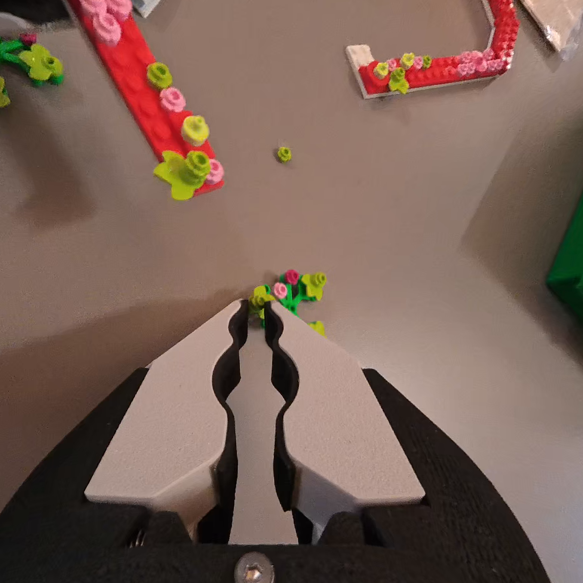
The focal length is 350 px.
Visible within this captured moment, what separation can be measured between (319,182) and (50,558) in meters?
0.200

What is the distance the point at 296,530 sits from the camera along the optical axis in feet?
0.514

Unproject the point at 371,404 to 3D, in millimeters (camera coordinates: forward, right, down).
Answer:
(84, 19, 28)

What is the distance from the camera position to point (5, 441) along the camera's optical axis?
0.115 m

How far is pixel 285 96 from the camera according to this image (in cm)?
21.3

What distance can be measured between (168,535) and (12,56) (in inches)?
7.62

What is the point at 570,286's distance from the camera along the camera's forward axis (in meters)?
0.269

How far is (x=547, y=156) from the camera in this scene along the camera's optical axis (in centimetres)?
31.8

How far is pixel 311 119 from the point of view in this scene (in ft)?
0.713

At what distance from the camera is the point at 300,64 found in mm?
223

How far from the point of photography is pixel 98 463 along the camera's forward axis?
0.063 m

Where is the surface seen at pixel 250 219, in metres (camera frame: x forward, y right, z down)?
(0.185, -0.023, -0.035)

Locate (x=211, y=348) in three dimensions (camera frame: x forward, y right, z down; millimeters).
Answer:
(101, -25, 18)

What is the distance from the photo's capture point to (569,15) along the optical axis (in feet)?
1.210
